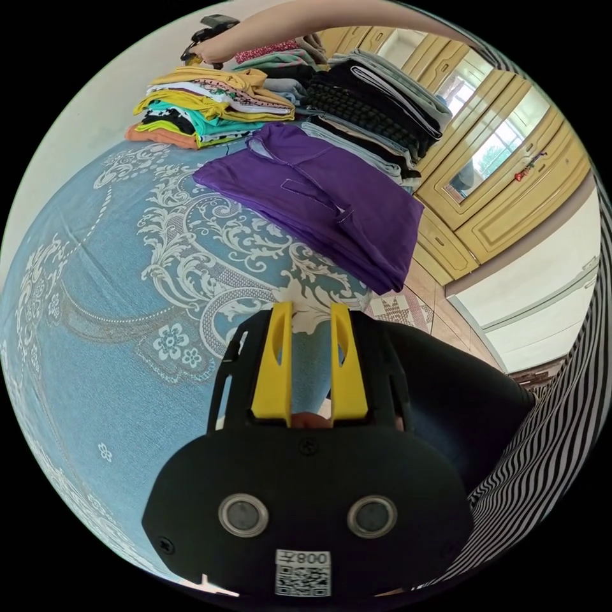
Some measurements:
- Report the depth value at pixel x=261, y=461.
a: 4 cm
b: 2 cm
- a: 4 cm
- Report the depth value at pixel x=351, y=194.
a: 22 cm
b: 12 cm
- a: 22 cm
- Report the depth value at pixel x=291, y=458.
a: 4 cm
b: 8 cm
c: 2 cm
- a: 4 cm
- Report the depth value at pixel x=373, y=261.
a: 17 cm
b: 9 cm
- a: 17 cm
- Report the depth value at pixel x=306, y=289.
a: 16 cm
b: 22 cm
- a: 16 cm
- Report the depth value at pixel x=302, y=359.
a: 3 cm
b: 6 cm
c: 13 cm
d: 29 cm
- c: 13 cm
- What's the depth of pixel x=208, y=172 in this frame?
a: 17 cm
b: 35 cm
- a: 17 cm
